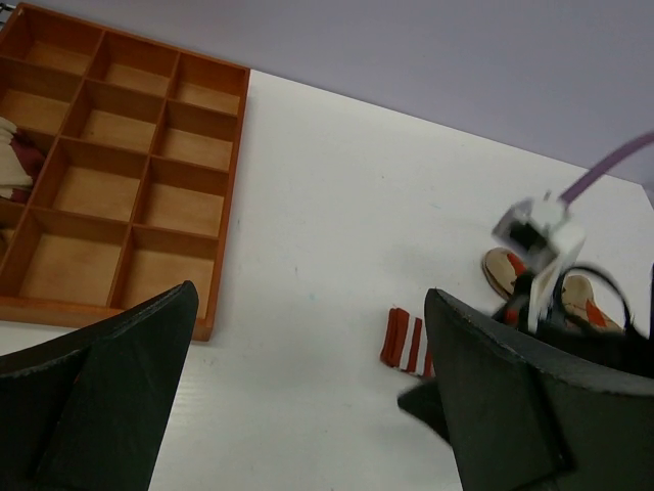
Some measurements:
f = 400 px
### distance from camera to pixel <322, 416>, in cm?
39.6 centimeters

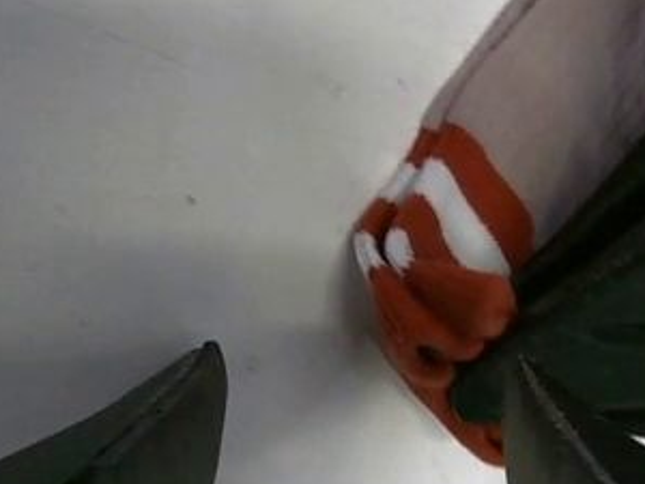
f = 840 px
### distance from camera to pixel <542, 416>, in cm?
11.0 centimeters

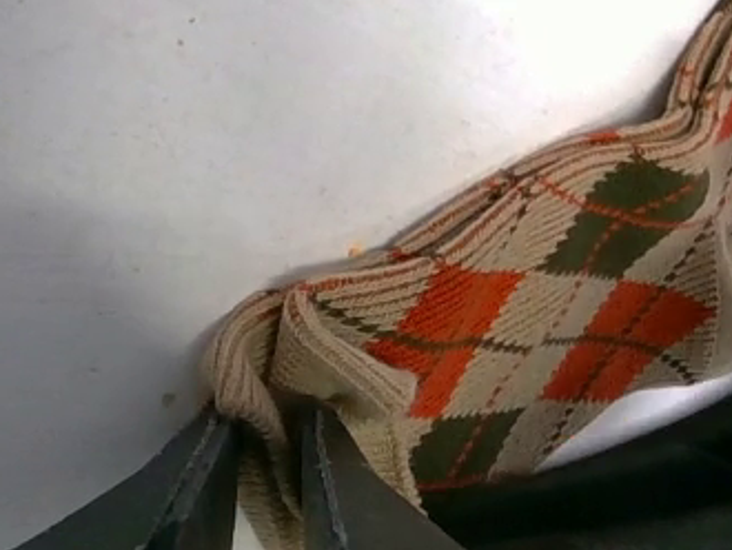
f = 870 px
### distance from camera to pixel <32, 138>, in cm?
11.2 centimeters

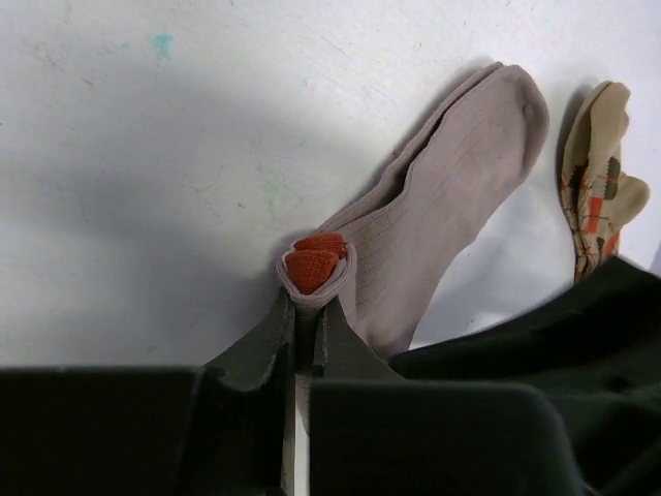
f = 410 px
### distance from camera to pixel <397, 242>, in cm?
18.7 centimeters

